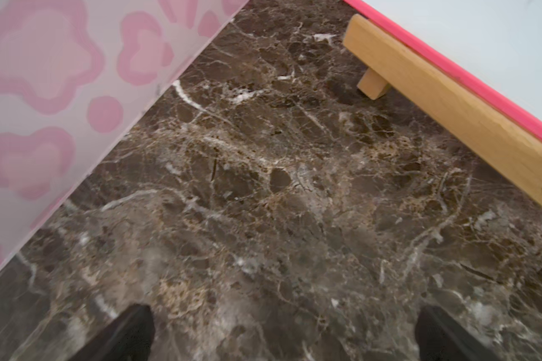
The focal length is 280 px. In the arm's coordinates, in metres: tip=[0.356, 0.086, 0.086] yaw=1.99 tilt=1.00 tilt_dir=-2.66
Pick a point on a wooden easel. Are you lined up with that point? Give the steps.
Wooden easel: pixel (501, 153)
Spot straight below the gripper: (295, 326)
Error right in the image ~ 0.103 m
Error up in the image ~ 0.064 m
Image right, in the arm's axes = (cos(yaw), sin(yaw)) = (cos(1.99), sin(1.99)) = (-0.407, 0.913)
Image up, in the arm's axes = (-sin(yaw), cos(yaw)) = (-0.913, -0.407)
Move = error right * image right + error up * image up = 0.103 * (-0.407, 0.913) + 0.064 * (-0.913, -0.407) = (-0.100, 0.068) m
Goal = tip + move = (0.356, 0.086) + (-0.100, 0.068) = (0.256, 0.154) m
Length of the move = sqrt((-0.100)**2 + 0.068**2) = 0.121 m
Lined up (within 0.02 m)? 0.121 >= 0.02, so no
